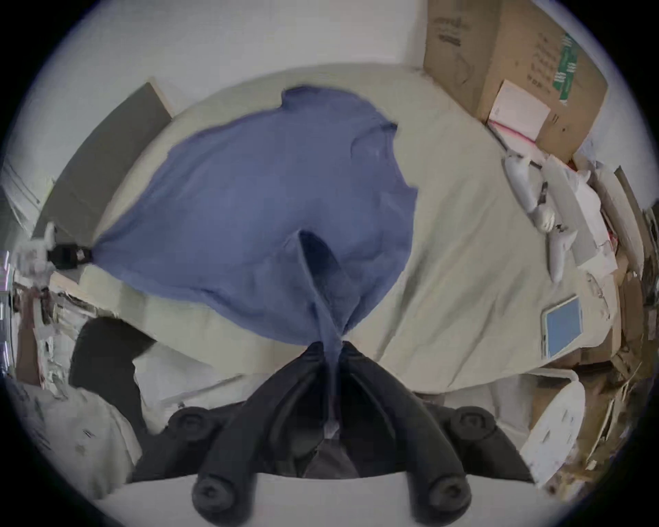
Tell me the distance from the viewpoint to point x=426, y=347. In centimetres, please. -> ~18.9cm
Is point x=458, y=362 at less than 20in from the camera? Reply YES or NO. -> YES
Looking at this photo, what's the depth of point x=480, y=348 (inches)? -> ~7.0in
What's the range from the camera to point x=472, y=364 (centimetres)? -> ~17.6cm
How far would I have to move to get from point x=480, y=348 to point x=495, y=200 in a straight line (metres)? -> ~0.245m
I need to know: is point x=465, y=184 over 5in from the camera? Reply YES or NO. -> YES
